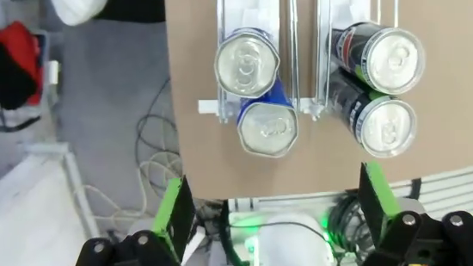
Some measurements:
The side of the image the dark can at 384,57 must move toward to reach the blue can at 267,117 is the left.
Toward the blue can at 267,117, the dark can at 384,57 must move in the image in this vertical direction: down.
